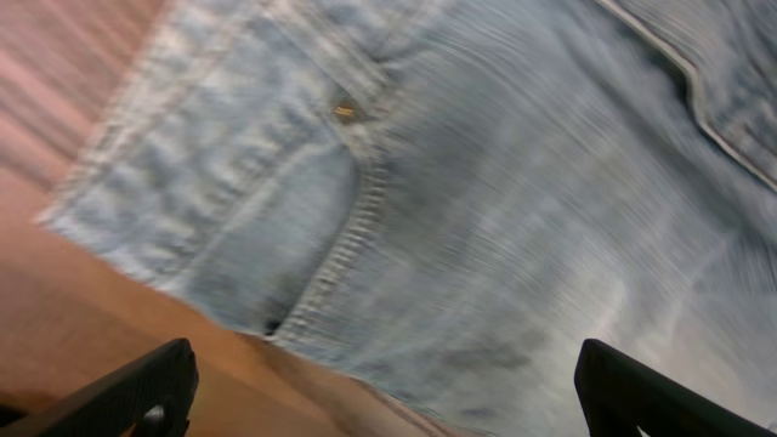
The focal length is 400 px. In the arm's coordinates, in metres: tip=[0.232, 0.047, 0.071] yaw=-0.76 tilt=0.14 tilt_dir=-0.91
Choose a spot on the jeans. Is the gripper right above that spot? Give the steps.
Jeans: pixel (441, 186)
Spot straight below the gripper: (360, 208)
Gap right in the picture ≈ 0.036 m
Gap up in the picture ≈ 0.009 m
Picture right, in the arm's axes = (cos(yaw), sin(yaw)) = (cos(-0.76), sin(-0.76)) = (0.725, -0.689)
Picture up, in the arm's axes = (-sin(yaw), cos(yaw)) = (0.689, 0.725)
Move = gap right * picture right + gap up * picture up = 0.036 * (0.725, -0.689) + 0.009 * (0.689, 0.725) = (0.032, -0.018) m
Goal = tip + move = (0.232, 0.047) + (0.032, -0.018) = (0.264, 0.029) m
Length of the move = sqrt(0.032^2 + (-0.018)^2) = 0.037 m
Lined up (within 0.02 m)? 0.037 >= 0.02, so no
